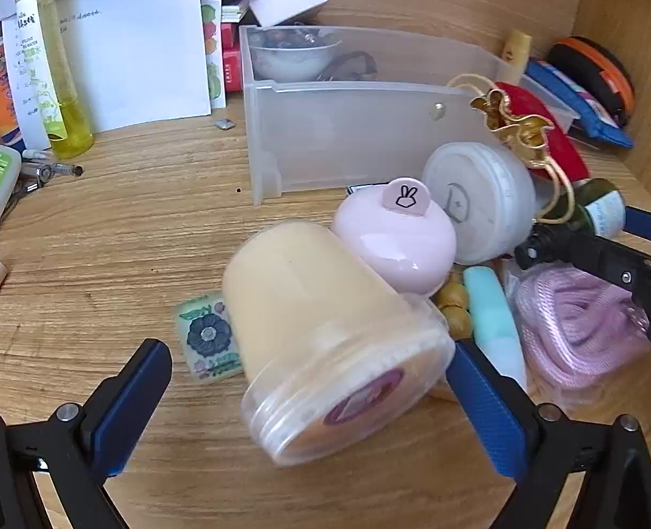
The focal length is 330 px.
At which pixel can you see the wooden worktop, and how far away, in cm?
(120,245), 16.8 cm

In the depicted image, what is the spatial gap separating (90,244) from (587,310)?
29.8 cm

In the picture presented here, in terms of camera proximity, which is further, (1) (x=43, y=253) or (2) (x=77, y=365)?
(1) (x=43, y=253)

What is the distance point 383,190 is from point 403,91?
6.3cm

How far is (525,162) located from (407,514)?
16.6 centimetres

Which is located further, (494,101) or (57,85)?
(57,85)

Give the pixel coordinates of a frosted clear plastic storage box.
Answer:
[352,126]

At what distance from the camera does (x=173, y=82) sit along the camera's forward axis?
0.776 feet

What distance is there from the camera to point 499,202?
139mm

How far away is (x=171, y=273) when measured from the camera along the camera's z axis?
0.160 meters

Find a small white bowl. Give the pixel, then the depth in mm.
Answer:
(295,54), 261 mm

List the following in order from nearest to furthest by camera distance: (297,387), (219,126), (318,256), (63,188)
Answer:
(297,387), (318,256), (63,188), (219,126)

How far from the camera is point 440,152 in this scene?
0.156 metres

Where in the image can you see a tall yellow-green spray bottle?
(48, 56)

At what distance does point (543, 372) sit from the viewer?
0.428 ft

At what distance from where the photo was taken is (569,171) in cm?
14.3

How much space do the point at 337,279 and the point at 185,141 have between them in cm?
21.0

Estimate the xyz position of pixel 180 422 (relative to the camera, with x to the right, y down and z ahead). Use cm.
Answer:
(-5.8, 6.6, 11.5)

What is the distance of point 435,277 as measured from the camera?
0.141 m

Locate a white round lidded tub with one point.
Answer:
[478,202]

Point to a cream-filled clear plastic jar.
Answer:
(330,347)

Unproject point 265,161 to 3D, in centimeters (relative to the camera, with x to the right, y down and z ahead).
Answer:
(-3.3, -5.7, 17.5)

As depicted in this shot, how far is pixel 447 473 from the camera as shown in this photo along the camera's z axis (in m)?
0.109
